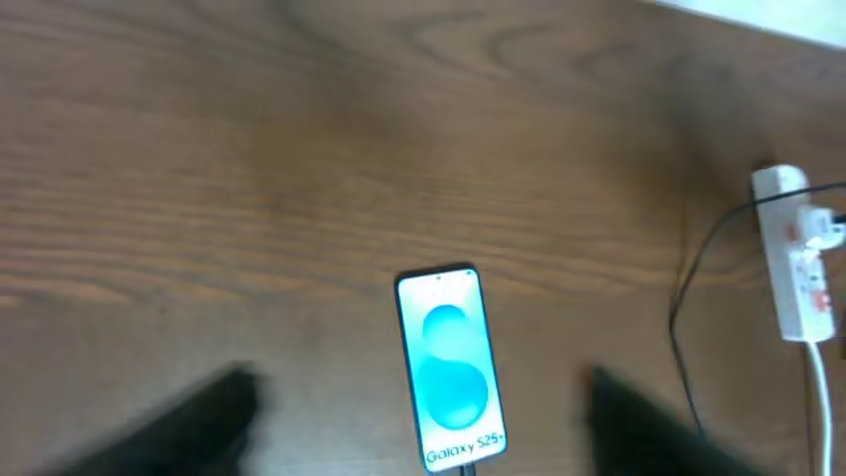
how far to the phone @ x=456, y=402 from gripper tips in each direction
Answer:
Right by 25 mm; down by 202 mm; forward by 184 mm
